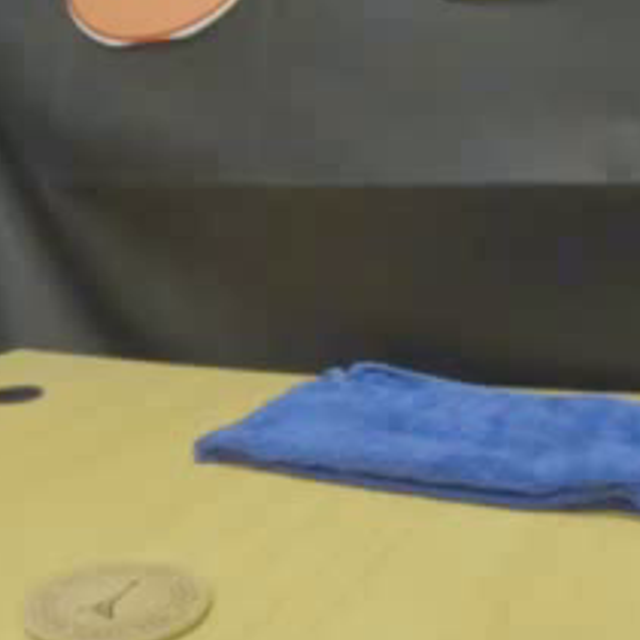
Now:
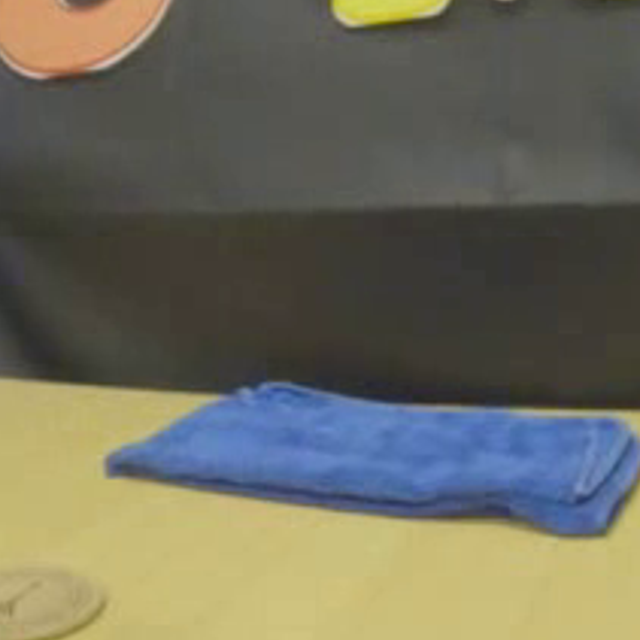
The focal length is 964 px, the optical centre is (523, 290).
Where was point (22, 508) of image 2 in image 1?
[109, 496]
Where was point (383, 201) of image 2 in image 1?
[486, 177]
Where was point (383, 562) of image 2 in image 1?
[505, 556]
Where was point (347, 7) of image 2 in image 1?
out of view
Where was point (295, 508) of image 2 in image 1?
[403, 496]
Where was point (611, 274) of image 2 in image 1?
out of view
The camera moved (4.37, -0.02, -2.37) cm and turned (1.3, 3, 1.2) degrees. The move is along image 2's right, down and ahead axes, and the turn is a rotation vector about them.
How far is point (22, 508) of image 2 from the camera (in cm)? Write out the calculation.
Match in image 1: (109, 496)
Lens distortion: too large to triangulate
Estimated depth ≈ 55.0 cm
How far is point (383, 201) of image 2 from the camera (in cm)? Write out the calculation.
Match in image 1: (486, 177)
Lens distortion: too large to triangulate
Estimated depth ≈ 77.0 cm
